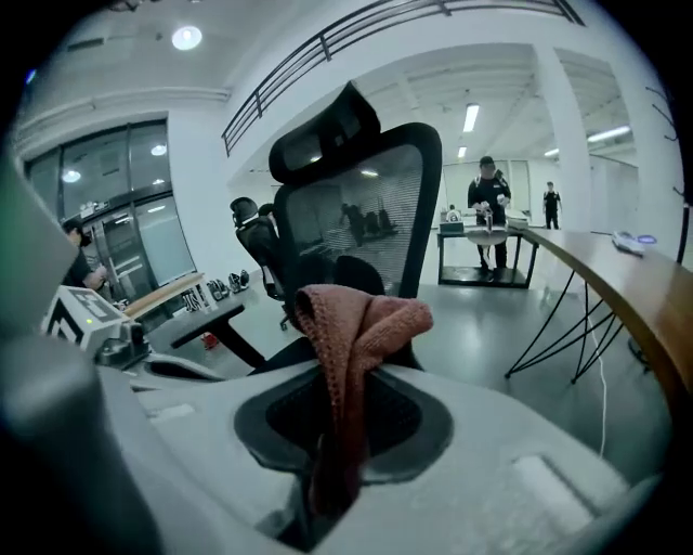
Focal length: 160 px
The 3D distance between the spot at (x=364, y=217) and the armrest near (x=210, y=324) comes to 49.1 centimeters.
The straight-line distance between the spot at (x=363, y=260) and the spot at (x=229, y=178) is 412.2 centimeters.
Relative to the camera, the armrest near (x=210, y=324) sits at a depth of 36.9 centimeters.
